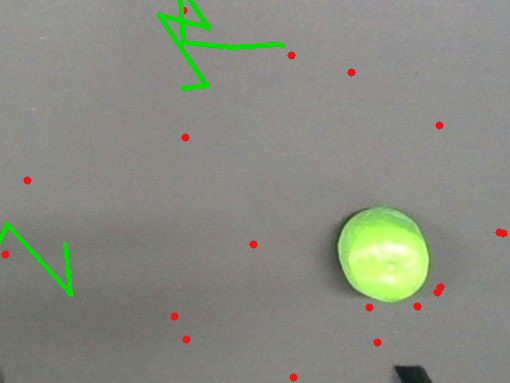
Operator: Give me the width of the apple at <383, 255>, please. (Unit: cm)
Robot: It measures about 7.6 cm.
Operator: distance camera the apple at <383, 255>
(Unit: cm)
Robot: 53.2 cm from the camera.
